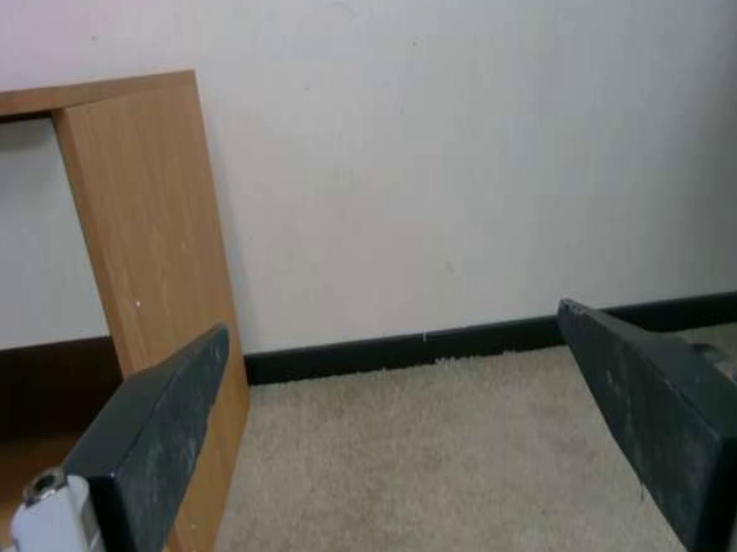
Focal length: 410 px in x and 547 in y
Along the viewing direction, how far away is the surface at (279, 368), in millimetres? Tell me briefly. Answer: 819 millimeters or so.
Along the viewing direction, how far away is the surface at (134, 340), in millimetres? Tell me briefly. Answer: 403 millimeters or so.
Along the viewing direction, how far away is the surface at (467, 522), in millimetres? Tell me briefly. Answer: 562 millimeters or so.
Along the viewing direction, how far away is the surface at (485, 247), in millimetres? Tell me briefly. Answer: 824 millimeters or so.
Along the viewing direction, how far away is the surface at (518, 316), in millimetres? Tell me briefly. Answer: 885 millimeters or so.
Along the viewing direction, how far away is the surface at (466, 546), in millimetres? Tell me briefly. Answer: 533 millimeters or so.
